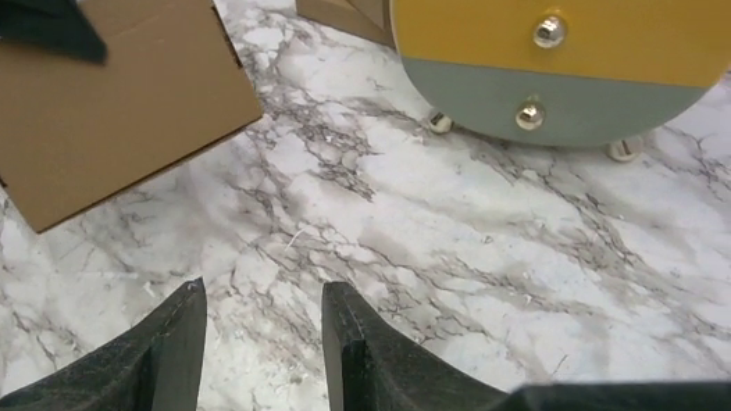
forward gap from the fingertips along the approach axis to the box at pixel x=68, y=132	22.0 cm
